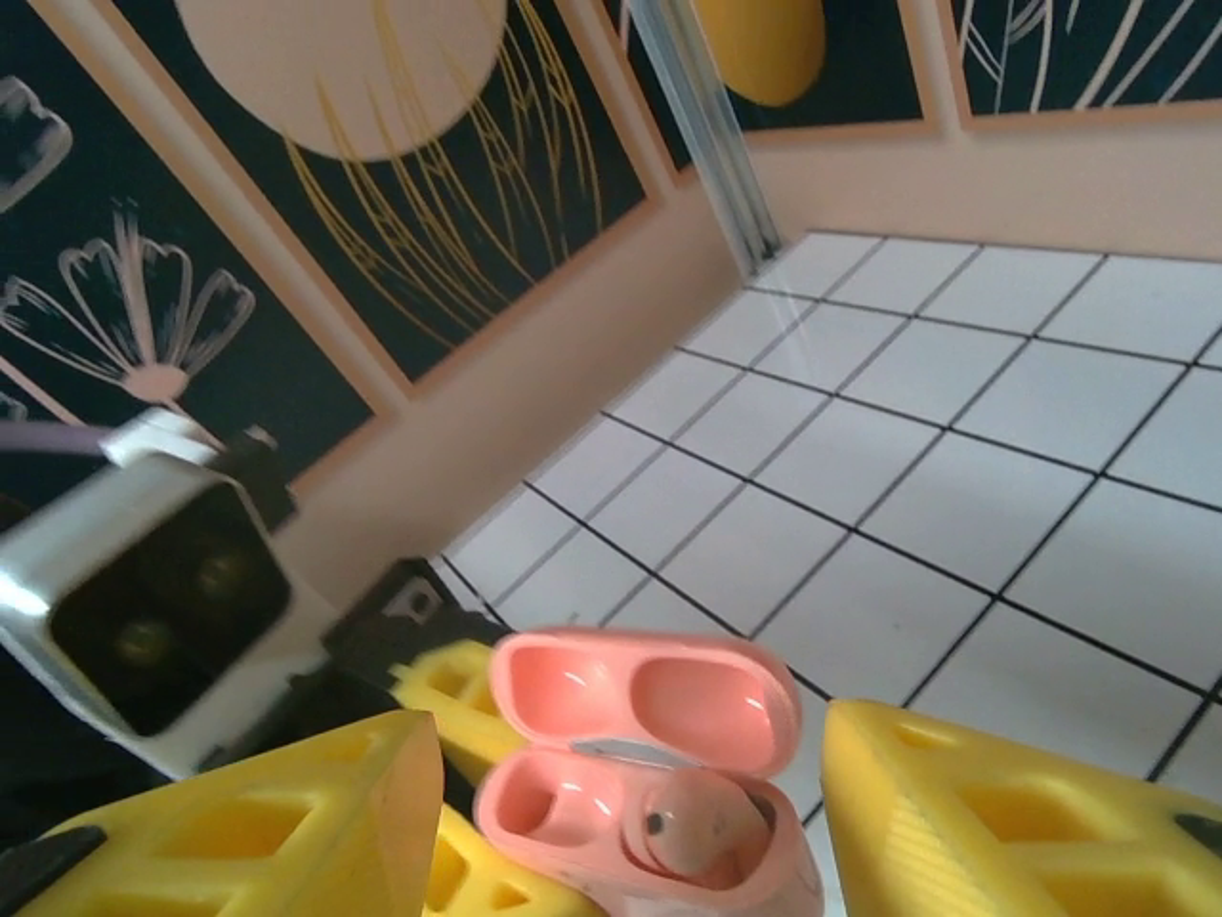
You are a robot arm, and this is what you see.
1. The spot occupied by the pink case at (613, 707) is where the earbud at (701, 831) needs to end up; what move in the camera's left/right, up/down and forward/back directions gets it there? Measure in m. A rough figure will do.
left: 0.01 meters, up: 0.01 meters and forward: 0.02 meters
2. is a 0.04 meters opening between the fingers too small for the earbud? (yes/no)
no
